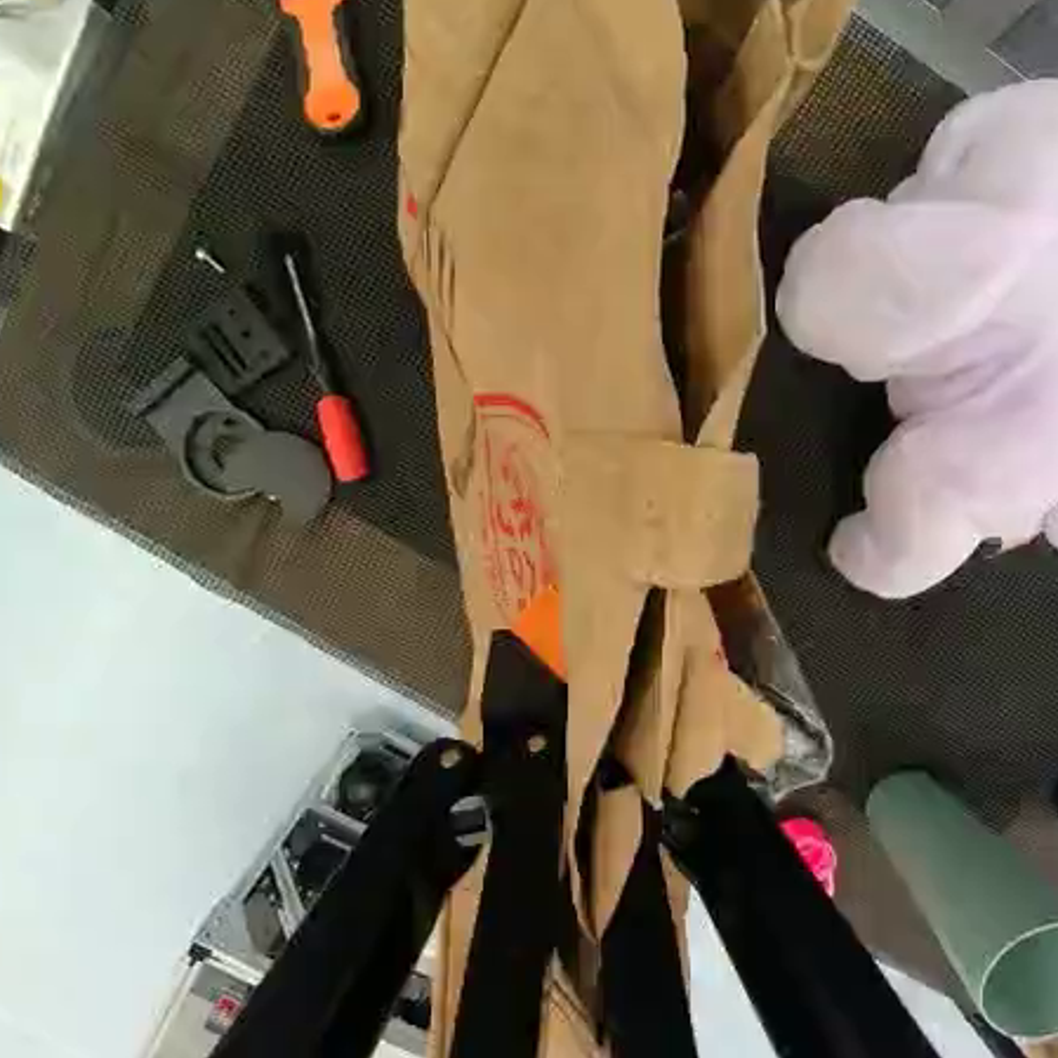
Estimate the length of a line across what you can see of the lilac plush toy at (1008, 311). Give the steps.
True span: about 25.3 cm
Opposite edges: (970, 99), (1050, 544)
Span in the image = sqrt((1050 - 970)^2 + (544 - 99)^2) = 452 px
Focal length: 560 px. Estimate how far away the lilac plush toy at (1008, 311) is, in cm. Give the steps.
Depth = focal length * true span / span in the image = 560 * 25.3 / 452 = 31.3 cm
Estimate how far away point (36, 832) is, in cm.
120.5
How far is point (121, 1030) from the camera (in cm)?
128.7
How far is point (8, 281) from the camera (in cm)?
42.5
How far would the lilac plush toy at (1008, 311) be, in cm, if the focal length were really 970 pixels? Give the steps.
Depth = focal length * true span / span in the image = 970 * 25.3 / 452 = 54.3 cm
